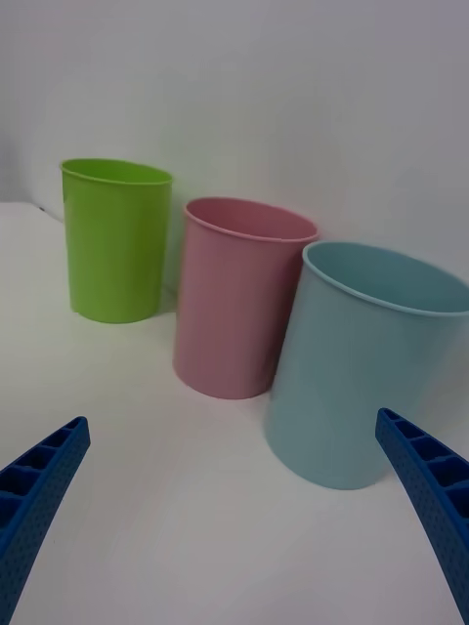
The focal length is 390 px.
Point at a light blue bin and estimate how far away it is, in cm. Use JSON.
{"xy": [361, 371], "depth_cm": 32.9}
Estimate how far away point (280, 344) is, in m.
0.480
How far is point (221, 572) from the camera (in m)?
0.309
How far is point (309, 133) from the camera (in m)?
0.471
